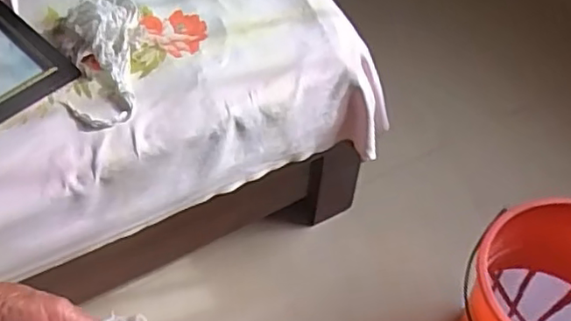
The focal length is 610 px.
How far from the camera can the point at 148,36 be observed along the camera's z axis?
1.042 m

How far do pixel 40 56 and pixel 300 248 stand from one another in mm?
699

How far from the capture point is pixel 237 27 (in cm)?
110.2

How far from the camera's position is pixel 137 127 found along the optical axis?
949 millimetres

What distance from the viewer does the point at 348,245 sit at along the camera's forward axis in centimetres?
138.3

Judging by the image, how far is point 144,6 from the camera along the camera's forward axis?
1102 millimetres

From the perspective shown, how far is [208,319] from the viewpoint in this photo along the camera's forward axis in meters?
1.284

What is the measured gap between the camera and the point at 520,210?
3.722 ft

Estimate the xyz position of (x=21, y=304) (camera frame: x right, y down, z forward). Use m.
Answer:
(-0.176, 0.098, 0.387)

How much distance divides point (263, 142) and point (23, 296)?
691 millimetres

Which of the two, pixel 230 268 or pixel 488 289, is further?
pixel 230 268

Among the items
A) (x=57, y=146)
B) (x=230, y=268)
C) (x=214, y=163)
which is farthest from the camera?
(x=230, y=268)

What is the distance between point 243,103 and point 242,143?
7.2cm

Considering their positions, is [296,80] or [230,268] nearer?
[296,80]

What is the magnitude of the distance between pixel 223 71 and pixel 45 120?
30.7 centimetres

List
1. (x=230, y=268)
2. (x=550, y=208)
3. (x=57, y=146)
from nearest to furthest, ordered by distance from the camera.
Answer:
(x=57, y=146) < (x=550, y=208) < (x=230, y=268)

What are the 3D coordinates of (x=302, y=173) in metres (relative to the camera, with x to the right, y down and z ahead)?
(0.028, 0.025, 1.197)

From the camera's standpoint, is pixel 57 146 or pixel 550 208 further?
pixel 550 208

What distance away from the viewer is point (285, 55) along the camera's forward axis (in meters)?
1.068

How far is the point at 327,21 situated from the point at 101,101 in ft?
1.392

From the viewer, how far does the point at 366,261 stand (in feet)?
4.491

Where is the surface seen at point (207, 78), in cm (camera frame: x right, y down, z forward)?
(-13.2, -13.8, 101.5)

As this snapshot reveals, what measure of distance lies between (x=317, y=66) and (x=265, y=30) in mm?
126
